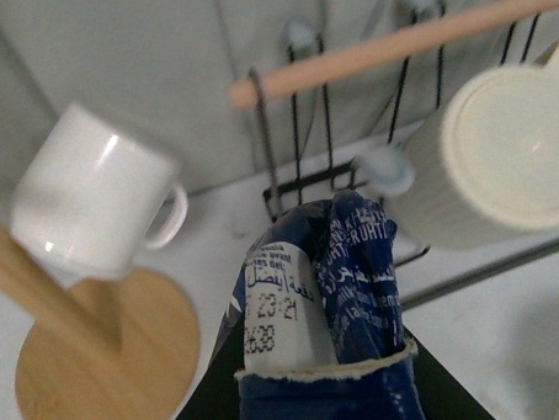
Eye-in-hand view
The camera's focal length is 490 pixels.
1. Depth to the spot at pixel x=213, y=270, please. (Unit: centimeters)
37.4 centimeters, roughly.
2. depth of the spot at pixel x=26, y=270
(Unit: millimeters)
231 millimeters.
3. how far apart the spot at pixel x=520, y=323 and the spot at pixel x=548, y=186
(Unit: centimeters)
15.4 centimeters or so.
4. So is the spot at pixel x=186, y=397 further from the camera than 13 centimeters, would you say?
yes
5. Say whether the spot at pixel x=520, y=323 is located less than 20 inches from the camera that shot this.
yes
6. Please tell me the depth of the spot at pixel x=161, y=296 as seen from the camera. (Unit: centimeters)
35.2 centimeters from the camera.
